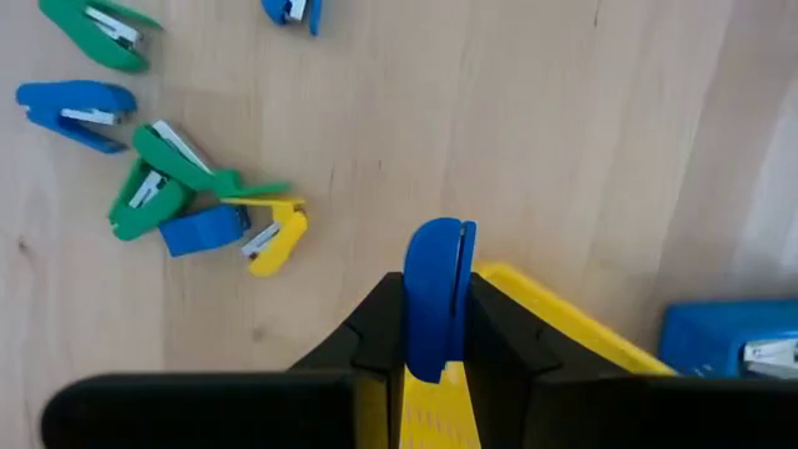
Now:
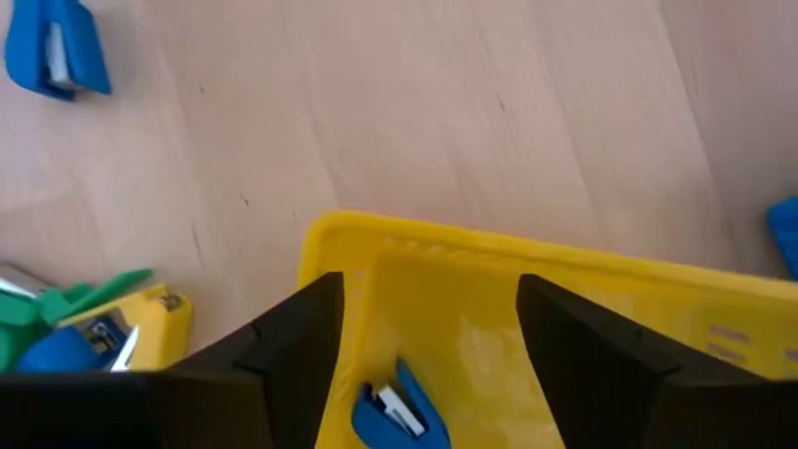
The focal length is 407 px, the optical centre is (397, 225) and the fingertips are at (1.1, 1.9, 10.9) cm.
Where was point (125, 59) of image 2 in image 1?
[336, 16]
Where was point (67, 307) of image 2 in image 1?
[234, 191]
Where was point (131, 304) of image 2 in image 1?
[281, 208]
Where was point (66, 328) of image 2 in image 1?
[230, 207]
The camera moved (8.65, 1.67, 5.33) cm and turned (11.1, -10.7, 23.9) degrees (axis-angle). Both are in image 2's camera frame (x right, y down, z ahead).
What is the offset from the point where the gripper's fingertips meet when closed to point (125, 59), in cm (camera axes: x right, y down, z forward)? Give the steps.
Same point in image 1: (336, 16)
Lens distortion: small
With the camera's turn undone = (336, 16) rotated by (-11.1, 10.7, -23.9) degrees = (356, 133)
Parallax in x = 356 - 125 = 231 px
Pixels from centre = 356 - 397 = -41 px
Depth = (focal length * move right - pixels from centre * move ahead) / parallax = (407 * 8.65 - (-41) * 5.33) / 231 = (3520.55 - (-218.53)) / 231 = 3739.08 / 231 = 16.2 cm
Right of the camera ~ -11.0 cm
Down from the camera ~ -6.7 cm
Offset = (right, down, depth) - fingertips = (-11.0, -6.7, 16.2) - (1.1, 1.9, 10.9) = (-12.1, -8.6, 5.3) cm
Between the fingers? no
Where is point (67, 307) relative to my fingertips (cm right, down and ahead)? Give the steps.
Same point in image 1: (234, 191)
Lens distortion: small
With the camera's turn undone = (234, 191) rotated by (-11.1, 10.7, -23.9) degrees = (329, 319)
Parallax in x = 329 - 67 = 262 px
Pixels from centre = 329 - 397 = -68 px
Depth = (focal length * move right - pixels from centre * move ahead) / parallax = (407 * 8.65 - (-68) * 5.33) / 262 = (3520.55 - (-362.44)) / 262 = 3882.99 / 262 = 14.8 cm
Right of the camera ~ -12.2 cm
Down from the camera ~ 3.0 cm
Offset = (right, down, depth) - fingertips = (-12.2, 3.0, 14.8) - (1.1, 1.9, 10.9) = (-13.3, 1.1, 3.9) cm
Between the fingers? no
